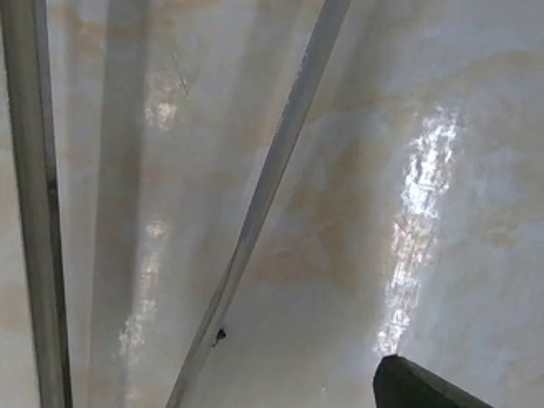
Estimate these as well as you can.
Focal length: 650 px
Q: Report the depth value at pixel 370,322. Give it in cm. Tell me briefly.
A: Maybe 19.4 centimeters.
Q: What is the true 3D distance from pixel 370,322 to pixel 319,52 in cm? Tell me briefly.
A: Close to 7.8 centimeters.
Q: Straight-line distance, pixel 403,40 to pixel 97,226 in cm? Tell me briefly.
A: Roughly 9.8 centimeters.
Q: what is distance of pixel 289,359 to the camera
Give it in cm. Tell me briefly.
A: About 19.5 centimeters.
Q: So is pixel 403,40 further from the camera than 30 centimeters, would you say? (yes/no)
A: No.
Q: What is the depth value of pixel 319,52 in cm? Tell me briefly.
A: I'd estimate 18.0 centimeters.
